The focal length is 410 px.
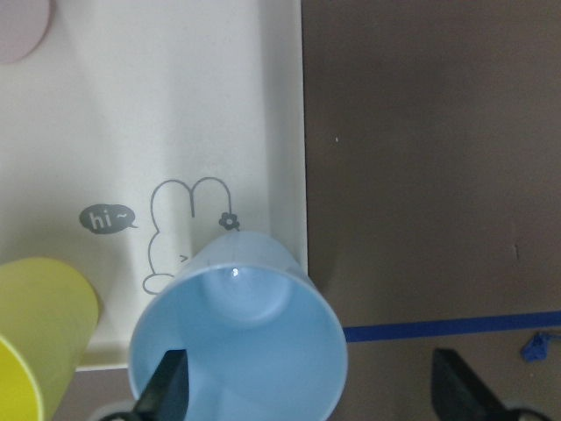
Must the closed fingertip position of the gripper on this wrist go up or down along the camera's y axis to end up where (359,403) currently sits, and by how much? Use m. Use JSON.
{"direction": "down", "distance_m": 0.059}

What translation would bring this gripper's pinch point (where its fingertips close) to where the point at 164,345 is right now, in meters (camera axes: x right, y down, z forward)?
(-0.061, -0.003, 0.007)

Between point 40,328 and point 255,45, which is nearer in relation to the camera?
point 40,328

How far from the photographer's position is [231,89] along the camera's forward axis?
0.20m

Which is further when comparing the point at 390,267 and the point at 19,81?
the point at 390,267

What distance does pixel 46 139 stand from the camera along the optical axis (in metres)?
0.20

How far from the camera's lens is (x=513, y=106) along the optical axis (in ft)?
0.71

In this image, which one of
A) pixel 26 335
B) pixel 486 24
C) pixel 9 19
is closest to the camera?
pixel 26 335

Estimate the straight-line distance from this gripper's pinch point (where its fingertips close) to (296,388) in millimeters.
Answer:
18

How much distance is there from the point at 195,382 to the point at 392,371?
0.418ft

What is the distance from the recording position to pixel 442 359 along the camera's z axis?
138mm

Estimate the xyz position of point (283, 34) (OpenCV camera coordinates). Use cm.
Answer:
(0.0, -8.6, 19.7)

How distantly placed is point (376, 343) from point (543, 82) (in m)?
0.17

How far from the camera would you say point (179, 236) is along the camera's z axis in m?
0.22

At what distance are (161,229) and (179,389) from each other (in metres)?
0.10

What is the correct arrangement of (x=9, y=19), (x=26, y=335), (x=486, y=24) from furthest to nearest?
(x=486, y=24) > (x=9, y=19) > (x=26, y=335)

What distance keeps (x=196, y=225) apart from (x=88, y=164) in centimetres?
6.2

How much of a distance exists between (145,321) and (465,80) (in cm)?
19.2

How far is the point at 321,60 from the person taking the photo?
0.20 m

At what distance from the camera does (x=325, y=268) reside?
229 mm

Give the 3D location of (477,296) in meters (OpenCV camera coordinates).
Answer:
(0.114, 0.049, 0.239)

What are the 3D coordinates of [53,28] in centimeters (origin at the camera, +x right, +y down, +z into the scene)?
(-10.8, -8.7, 19.1)

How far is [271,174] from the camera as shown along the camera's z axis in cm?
21.3

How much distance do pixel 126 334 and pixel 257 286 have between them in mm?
78

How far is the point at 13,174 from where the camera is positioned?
20.4cm

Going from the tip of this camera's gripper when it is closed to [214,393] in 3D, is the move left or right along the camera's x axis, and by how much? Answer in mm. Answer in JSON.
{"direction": "left", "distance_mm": 42}

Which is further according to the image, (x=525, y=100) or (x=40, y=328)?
(x=525, y=100)
